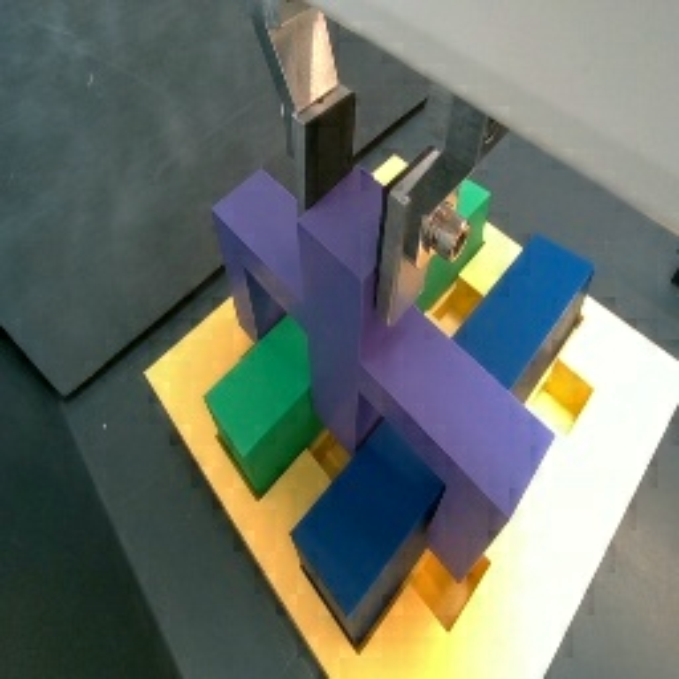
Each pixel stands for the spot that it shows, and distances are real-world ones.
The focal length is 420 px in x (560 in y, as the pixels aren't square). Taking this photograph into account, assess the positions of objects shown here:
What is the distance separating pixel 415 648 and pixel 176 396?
161 millimetres

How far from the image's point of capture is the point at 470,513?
5.77 inches

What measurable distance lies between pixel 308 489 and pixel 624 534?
19.3 centimetres

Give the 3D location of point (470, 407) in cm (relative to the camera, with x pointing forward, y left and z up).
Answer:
(14.7, -4.9, -1.7)

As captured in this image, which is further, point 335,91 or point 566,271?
point 566,271

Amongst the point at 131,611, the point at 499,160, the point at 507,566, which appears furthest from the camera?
the point at 499,160

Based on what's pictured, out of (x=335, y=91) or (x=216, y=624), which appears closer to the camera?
(x=335, y=91)

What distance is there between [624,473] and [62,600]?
27.7 centimetres

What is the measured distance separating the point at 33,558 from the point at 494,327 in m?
0.241

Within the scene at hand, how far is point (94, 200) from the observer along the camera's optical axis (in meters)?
0.309

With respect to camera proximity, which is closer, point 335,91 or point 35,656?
point 335,91

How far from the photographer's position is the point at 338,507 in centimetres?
17.1

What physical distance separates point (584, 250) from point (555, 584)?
0.251 metres

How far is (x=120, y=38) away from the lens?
31.5cm

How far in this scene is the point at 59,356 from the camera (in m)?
0.300

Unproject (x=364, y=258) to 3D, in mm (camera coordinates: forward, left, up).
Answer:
(134, -11, 20)

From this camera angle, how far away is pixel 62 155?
298mm

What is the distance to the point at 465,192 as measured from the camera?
266 mm

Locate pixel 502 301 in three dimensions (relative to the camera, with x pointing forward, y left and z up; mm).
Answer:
(228, -94, 17)

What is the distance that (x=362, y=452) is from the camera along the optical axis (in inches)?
7.17

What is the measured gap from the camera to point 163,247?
0.333 metres

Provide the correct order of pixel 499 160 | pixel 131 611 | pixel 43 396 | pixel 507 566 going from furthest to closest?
pixel 499 160
pixel 43 396
pixel 131 611
pixel 507 566

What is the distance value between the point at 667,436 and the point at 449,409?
0.739 feet
